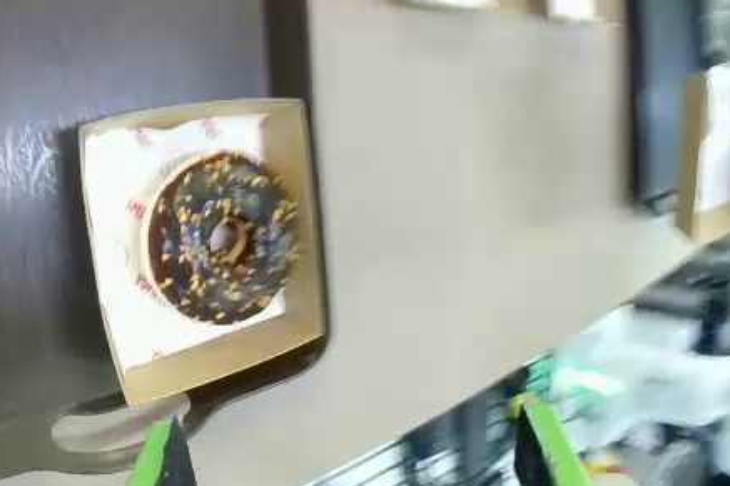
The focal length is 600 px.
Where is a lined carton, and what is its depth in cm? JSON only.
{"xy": [296, 319], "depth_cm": 36.4}
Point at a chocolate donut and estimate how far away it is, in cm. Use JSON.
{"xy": [223, 239], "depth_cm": 31.3}
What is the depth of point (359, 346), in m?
0.440
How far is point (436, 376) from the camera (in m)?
0.500
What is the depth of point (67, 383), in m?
0.299
